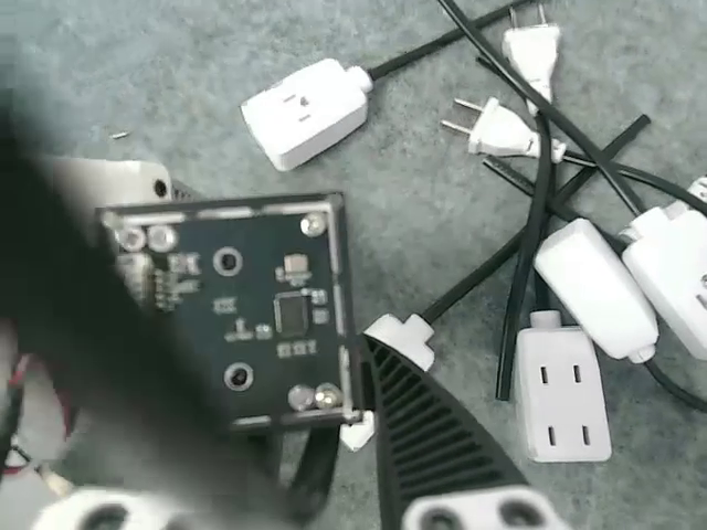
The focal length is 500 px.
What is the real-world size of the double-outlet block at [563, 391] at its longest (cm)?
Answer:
5.6 centimeters.
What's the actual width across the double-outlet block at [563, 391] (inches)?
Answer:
1.2 inches.
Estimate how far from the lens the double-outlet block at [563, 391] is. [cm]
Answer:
18.4 centimeters.
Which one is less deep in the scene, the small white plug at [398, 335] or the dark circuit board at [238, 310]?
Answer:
The dark circuit board.
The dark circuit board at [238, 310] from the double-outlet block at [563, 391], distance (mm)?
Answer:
136 millimeters.
